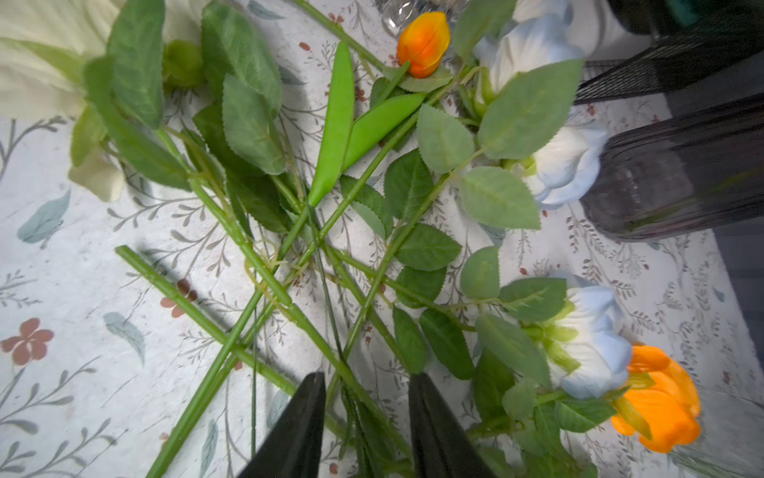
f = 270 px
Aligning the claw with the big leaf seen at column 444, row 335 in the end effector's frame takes 50mm to the right and 54mm down.
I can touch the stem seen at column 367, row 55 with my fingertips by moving 4mm to the left, 111mm up and 180mm forward.
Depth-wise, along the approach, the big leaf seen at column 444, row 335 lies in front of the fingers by 75mm.
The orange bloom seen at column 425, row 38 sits 206mm from the gripper's fingertips.
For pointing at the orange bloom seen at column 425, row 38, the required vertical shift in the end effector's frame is up.
